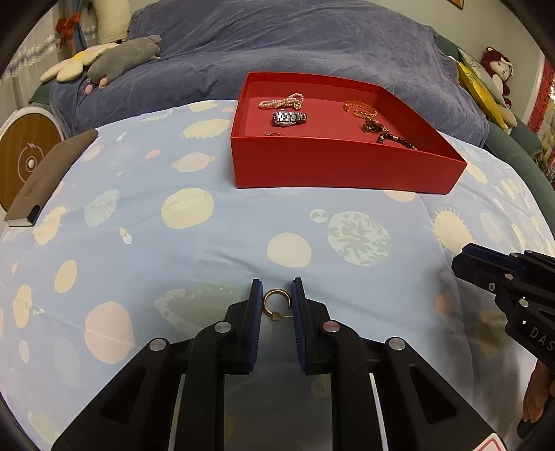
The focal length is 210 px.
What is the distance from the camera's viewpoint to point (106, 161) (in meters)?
0.20

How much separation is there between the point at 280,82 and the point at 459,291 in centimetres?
37.2

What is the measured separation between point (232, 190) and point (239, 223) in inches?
1.43

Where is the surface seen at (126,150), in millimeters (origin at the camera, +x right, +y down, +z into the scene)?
(-202, -109, 217)

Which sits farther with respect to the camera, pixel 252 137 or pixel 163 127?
pixel 163 127

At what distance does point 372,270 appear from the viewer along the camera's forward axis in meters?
0.14

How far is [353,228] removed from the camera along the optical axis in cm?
16.0

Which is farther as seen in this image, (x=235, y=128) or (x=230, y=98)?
(x=230, y=98)

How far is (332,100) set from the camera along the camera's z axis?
322 mm

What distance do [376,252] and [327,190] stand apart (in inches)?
2.71

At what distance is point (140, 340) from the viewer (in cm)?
10.0

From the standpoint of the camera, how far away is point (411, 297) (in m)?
0.13

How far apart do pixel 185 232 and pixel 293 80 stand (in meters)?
0.31

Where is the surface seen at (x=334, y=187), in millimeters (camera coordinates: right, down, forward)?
(49, -41, 184)

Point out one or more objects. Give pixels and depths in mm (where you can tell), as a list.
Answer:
- round wooden disc [24,160]
- red tray [340,173]: 172 mm
- gold hoop earring [276,302]
- silver watch [289,118]: 244 mm
- dark flat case [48,173]
- dark bead bracelet [397,138]

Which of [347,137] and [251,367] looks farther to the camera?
[347,137]

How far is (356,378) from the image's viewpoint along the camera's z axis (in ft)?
0.17

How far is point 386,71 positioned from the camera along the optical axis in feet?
2.19
